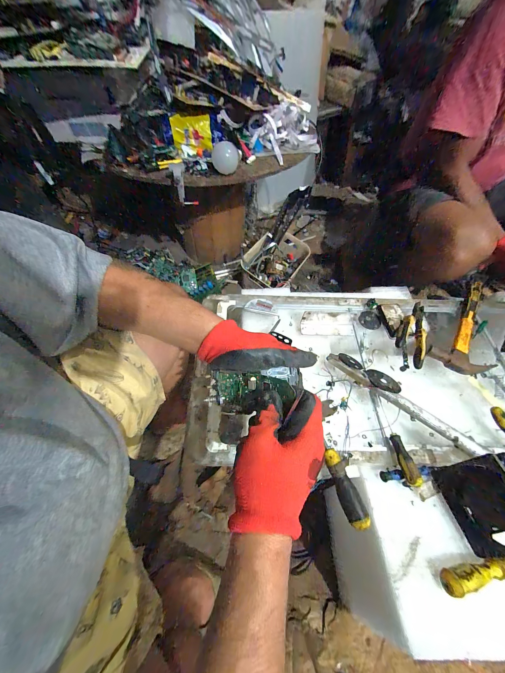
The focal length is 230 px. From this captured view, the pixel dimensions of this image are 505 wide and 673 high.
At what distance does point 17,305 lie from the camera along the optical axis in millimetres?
244

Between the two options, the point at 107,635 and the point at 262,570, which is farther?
the point at 107,635

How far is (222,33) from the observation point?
22.69 inches

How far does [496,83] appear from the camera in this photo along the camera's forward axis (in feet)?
1.788

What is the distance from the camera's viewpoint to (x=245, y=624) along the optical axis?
15.2 cm

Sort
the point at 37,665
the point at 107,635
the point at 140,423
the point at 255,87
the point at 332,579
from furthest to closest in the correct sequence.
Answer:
the point at 255,87 → the point at 332,579 → the point at 140,423 → the point at 107,635 → the point at 37,665

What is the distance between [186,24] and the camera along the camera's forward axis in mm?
573

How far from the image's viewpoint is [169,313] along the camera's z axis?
0.296 metres

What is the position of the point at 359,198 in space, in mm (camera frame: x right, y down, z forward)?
(646, -835, 1412)

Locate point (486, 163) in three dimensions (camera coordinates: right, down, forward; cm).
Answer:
(74.5, -55.0, 74.1)

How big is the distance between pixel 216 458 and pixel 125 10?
2.969 feet

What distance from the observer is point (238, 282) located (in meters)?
1.018

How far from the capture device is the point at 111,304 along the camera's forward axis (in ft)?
1.009

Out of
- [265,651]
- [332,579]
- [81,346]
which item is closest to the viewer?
[265,651]

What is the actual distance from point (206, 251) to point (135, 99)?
49.9 cm

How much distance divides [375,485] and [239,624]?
37.6cm

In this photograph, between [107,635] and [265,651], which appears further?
[107,635]

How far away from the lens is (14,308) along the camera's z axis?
243 millimetres

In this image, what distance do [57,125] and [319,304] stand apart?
84.2 cm

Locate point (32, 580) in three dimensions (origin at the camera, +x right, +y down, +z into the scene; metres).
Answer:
(-0.189, 0.210, 0.200)

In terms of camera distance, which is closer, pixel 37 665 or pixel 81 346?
pixel 37 665

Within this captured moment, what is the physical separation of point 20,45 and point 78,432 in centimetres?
73.9

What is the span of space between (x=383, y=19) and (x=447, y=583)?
1.921m
